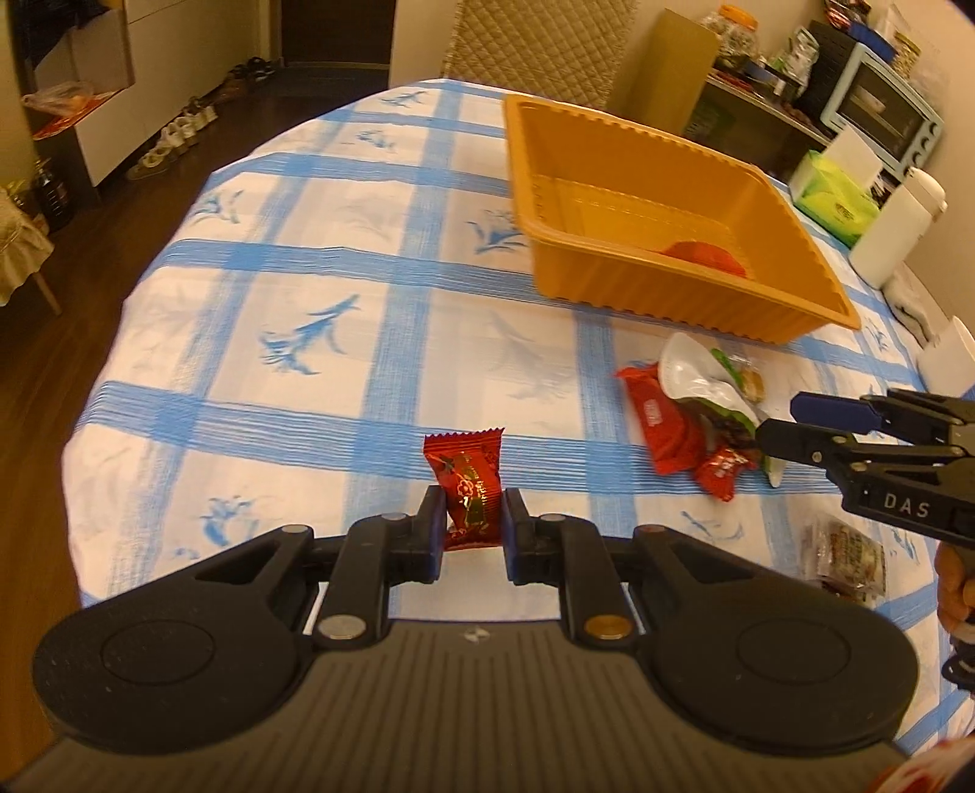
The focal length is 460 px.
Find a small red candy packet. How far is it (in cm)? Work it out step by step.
Position in the image: (467, 488)
Edge pixels: (461, 431), (471, 547)
Apparent size = √((471 − 461)² + (547 − 431)²) = 116 px
Actual size ≈ 4.1 cm
Distance from the camera = focal length × actual size / apparent size = 460 × 4.1 / 116 = 16.3 cm
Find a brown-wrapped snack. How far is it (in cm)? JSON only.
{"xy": [847, 559], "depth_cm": 18.9}
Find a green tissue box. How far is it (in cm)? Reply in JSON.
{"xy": [838, 196], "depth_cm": 44.7}
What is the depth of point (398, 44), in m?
1.060
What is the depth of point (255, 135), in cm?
174.2
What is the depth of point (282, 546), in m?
0.085
